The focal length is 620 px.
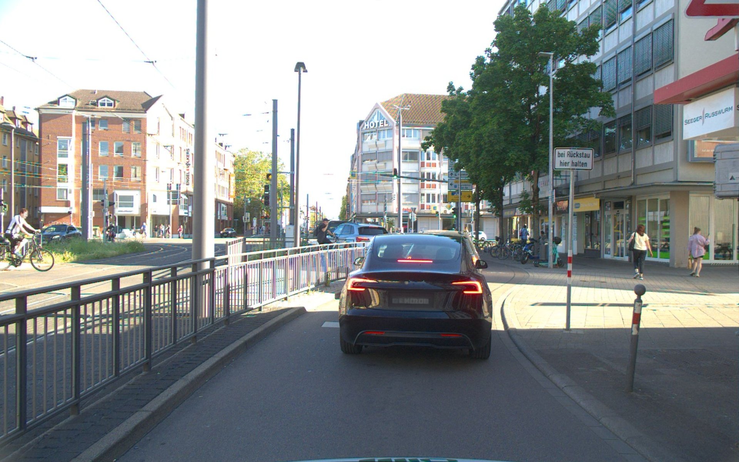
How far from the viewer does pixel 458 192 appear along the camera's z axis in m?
49.2

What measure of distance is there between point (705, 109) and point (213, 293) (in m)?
7.26

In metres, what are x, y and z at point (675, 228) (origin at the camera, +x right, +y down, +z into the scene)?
(12.35, 0.03, 25.60)

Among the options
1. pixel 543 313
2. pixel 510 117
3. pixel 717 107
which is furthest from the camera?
pixel 510 117

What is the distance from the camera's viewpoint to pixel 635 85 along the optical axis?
2939cm

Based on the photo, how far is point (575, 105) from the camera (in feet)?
89.8

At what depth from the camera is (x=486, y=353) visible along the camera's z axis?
24.3 feet

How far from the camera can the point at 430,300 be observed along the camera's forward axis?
6.81 m

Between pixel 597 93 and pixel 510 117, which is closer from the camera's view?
pixel 597 93

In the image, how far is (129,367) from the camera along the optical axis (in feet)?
18.8

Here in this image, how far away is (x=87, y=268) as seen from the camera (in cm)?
2080

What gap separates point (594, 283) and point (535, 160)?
13176 mm

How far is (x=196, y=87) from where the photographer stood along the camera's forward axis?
9.64 m

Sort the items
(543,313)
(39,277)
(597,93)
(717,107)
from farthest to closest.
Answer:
(597,93) → (39,277) → (543,313) → (717,107)

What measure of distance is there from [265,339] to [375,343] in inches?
84.5

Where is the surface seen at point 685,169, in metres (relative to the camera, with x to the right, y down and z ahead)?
(12.75, -2.28, 25.56)

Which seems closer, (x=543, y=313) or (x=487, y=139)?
(x=543, y=313)

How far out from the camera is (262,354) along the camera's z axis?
24.5 feet

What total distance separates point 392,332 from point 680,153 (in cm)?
2273

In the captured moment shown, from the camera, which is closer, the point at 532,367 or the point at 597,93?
the point at 532,367

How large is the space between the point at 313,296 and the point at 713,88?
25.3ft

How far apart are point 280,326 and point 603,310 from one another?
20.2 ft

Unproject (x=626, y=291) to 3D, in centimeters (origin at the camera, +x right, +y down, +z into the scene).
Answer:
(635, 155, 1571)
